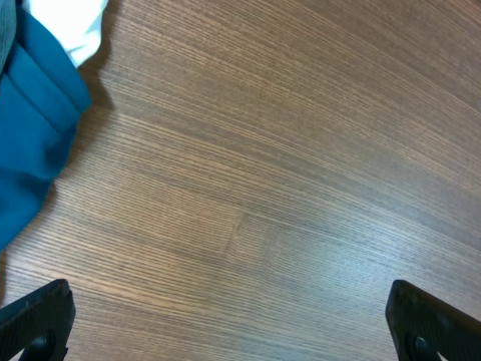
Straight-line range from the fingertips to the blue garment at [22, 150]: 16 centimeters.
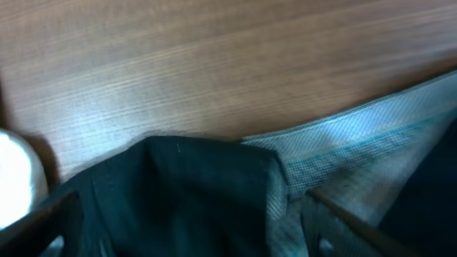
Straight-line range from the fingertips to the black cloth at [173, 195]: 9 centimeters.
